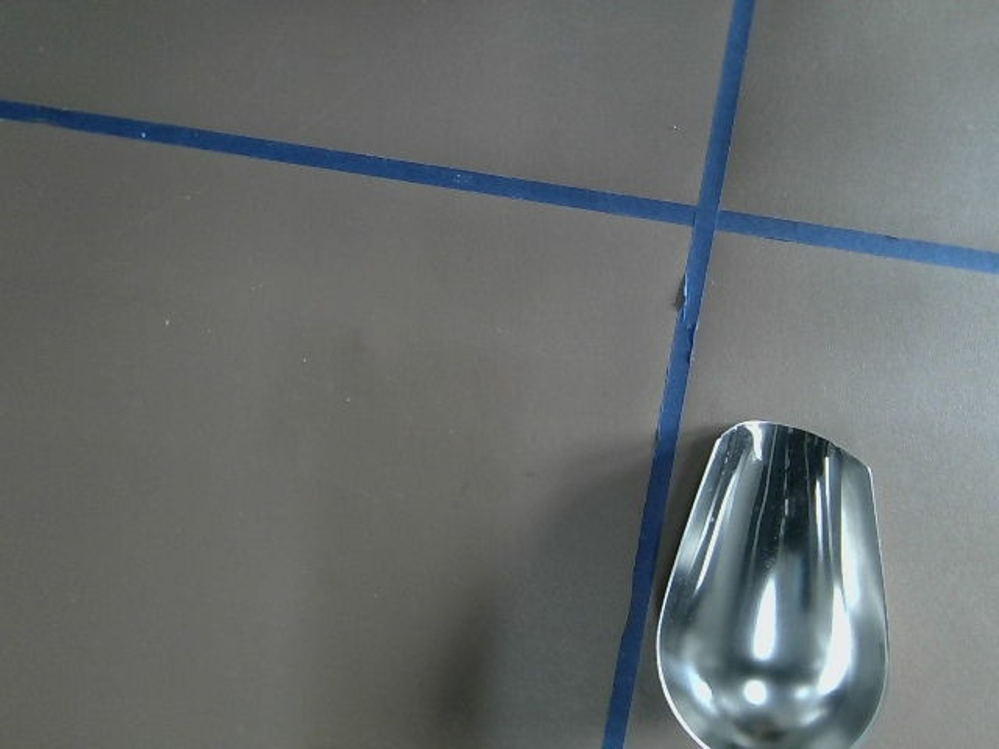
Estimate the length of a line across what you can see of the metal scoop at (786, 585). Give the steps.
True size: about 9.7 cm
Edges: (667, 585), (882, 585)
Size in pixels = 882 - 667 = 215 px
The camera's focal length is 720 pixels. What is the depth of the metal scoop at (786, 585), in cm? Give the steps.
Depth = focal length * true size / size in pixels = 720 * 9.7 / 215 = 32.5 cm
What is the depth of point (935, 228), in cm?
34.9
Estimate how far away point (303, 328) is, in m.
0.368
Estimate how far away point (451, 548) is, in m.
0.361
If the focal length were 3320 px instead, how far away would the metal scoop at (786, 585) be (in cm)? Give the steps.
Depth = focal length * true size / size in pixels = 3320 * 9.7 / 215 = 149.8 cm
